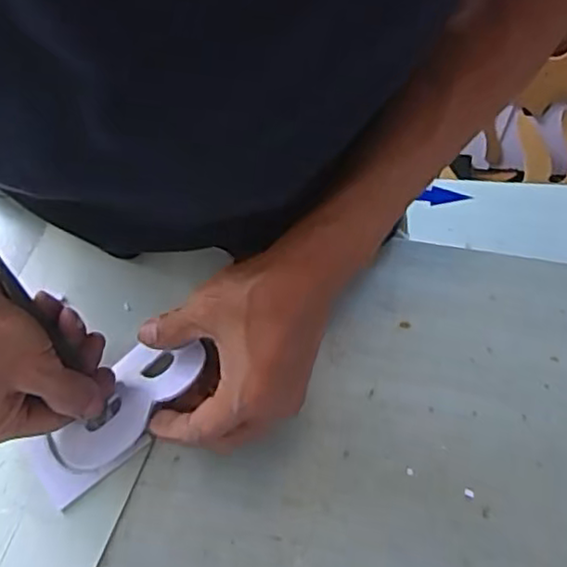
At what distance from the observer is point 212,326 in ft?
1.208

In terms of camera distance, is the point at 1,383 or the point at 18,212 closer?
the point at 1,383

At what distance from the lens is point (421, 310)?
0.465m

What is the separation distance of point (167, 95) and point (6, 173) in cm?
11.3

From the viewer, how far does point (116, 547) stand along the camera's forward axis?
1.359 feet

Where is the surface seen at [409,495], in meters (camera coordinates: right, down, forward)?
(0.076, 0.128, 0.430)

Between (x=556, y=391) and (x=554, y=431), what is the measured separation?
0.085 feet

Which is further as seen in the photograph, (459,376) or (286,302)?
(459,376)

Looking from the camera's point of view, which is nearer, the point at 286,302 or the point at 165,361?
the point at 286,302

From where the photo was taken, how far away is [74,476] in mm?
418

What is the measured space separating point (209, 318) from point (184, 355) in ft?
0.202

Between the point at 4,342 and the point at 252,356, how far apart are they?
0.133 m

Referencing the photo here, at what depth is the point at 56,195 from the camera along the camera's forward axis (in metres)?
0.322

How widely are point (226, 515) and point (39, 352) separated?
0.159m

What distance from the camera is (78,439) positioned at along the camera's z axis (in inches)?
16.36

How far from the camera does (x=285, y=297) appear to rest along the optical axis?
1.168 ft

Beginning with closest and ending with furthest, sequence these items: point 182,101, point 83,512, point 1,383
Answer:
point 182,101 → point 1,383 → point 83,512

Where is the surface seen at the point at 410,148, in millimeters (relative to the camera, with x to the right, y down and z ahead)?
(67, -74, 343)

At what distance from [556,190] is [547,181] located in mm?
69

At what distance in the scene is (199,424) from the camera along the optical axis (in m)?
0.376

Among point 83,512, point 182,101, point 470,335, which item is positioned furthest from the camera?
point 470,335

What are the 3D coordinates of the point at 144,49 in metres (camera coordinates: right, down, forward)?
(-0.055, -0.093, 0.241)

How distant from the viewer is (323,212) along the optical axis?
351 mm
